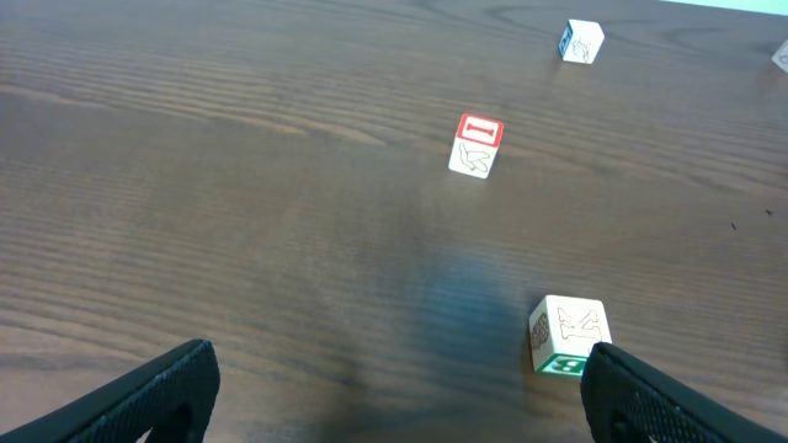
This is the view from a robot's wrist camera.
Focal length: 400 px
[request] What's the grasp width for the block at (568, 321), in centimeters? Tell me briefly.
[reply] Best guess: 3.8cm.
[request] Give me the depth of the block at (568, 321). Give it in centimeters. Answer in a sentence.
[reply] It's 19.6cm away.
